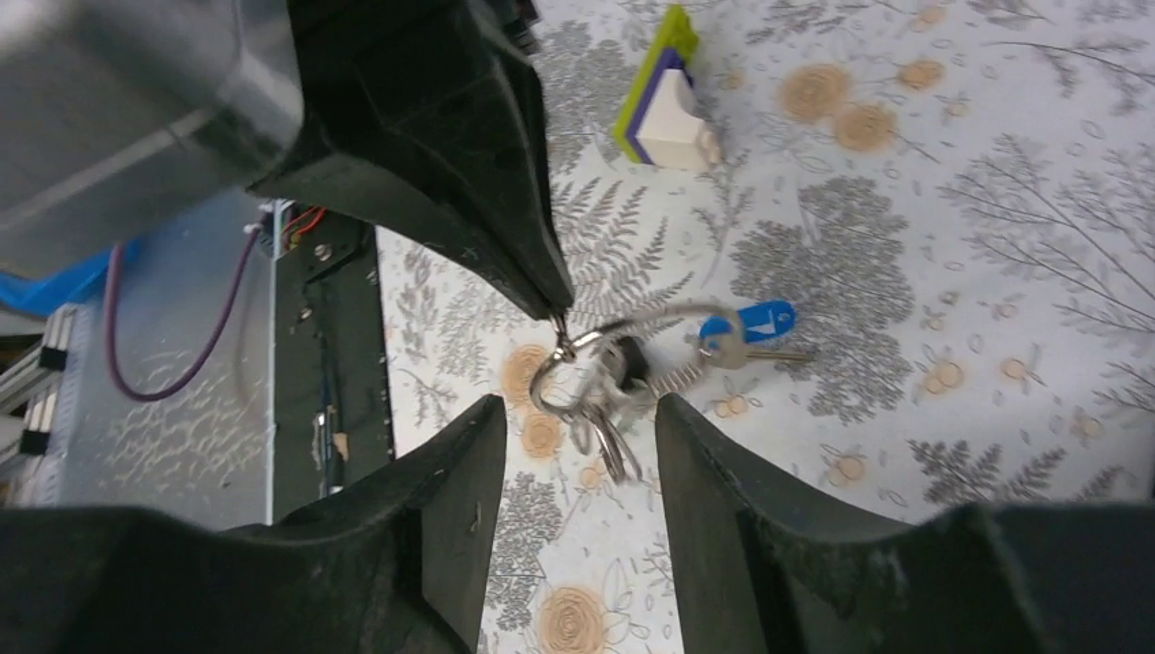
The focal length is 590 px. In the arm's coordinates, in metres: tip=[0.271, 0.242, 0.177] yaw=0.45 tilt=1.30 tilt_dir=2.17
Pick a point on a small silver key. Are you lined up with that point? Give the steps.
Small silver key: at (728, 353)
Where the gripper would land if lowered straight down: (579, 406)
Gap right in the picture ≈ -0.001 m
Gap up in the picture ≈ 0.066 m
Picture right, in the arm's axes = (cos(yaw), sin(yaw)) = (cos(0.45), sin(0.45)) = (0.900, 0.435)
Picture up, in the arm's axes = (-sin(yaw), cos(yaw)) = (-0.435, 0.900)
Move = gap right * picture right + gap up * picture up = -0.001 * (0.900, 0.435) + 0.066 * (-0.435, 0.900) = (-0.030, 0.059) m
Target = tip + move = (0.271, 0.242) + (-0.030, 0.059) = (0.241, 0.301) m
Distance to move = sqrt((-0.030)^2 + 0.059^2) = 0.066 m
Lined up (within 0.02 m)? 0.066 >= 0.02, so no
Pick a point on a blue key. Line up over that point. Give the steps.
Blue key: at (767, 319)
Where the gripper would land if lowered straight down: (579, 406)
Gap right in the picture ≈ 0.023 m
Gap up in the picture ≈ 0.078 m
Picture right, in the arm's axes = (cos(yaw), sin(yaw)) = (cos(0.45), sin(0.45)) = (0.900, 0.435)
Picture up, in the arm's axes = (-sin(yaw), cos(yaw)) = (-0.435, 0.900)
Move = gap right * picture right + gap up * picture up = 0.023 * (0.900, 0.435) + 0.078 * (-0.435, 0.900) = (-0.013, 0.080) m
Target = tip + move = (0.271, 0.242) + (-0.013, 0.080) = (0.258, 0.322) m
Distance to move = sqrt((-0.013)^2 + 0.080^2) = 0.081 m
Already lined up (within 0.02 m)? 0.081 >= 0.02, so no
